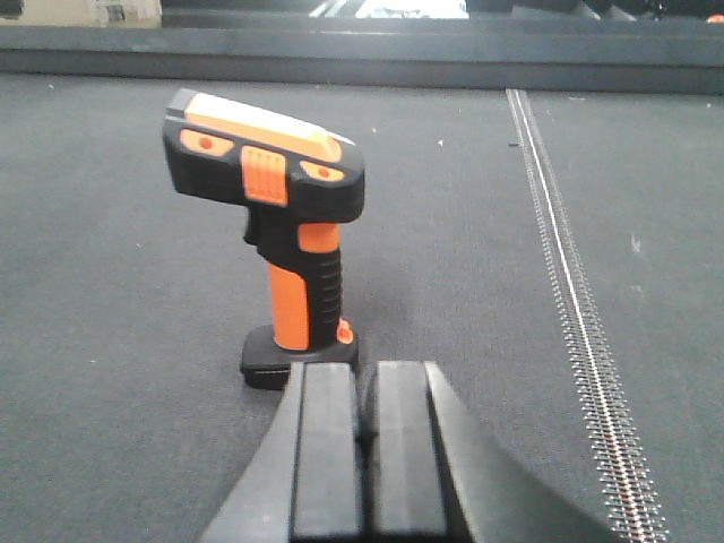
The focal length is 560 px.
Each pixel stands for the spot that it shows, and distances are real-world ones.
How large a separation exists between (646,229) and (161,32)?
0.75 metres

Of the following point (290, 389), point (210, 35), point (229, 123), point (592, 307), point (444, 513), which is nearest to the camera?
point (444, 513)

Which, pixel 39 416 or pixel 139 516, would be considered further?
pixel 39 416

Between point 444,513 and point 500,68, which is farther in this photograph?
point 500,68

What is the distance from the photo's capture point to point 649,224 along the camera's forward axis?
0.54m

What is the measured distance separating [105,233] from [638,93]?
0.75 metres

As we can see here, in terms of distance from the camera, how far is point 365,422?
0.321 feet

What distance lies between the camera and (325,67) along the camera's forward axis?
883mm

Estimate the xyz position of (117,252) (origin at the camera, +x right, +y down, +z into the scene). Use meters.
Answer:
(-0.219, -0.002, 0.506)

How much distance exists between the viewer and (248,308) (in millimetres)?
438

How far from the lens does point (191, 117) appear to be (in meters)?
0.27

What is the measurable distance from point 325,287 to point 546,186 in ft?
1.18

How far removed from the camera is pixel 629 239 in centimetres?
51.5

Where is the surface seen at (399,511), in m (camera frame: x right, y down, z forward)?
(0.005, 0.036, 0.080)

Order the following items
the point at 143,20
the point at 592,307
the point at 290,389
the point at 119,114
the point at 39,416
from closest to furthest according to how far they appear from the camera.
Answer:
the point at 290,389, the point at 39,416, the point at 592,307, the point at 119,114, the point at 143,20

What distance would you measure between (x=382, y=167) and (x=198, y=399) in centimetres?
36.8

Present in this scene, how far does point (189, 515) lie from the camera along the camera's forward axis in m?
0.30

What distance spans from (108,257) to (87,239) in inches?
1.69

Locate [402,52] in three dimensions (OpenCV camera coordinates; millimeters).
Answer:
(61, -307, 854)

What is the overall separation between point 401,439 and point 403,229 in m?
0.44

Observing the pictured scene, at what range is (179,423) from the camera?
346 millimetres

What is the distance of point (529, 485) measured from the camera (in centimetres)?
8.0
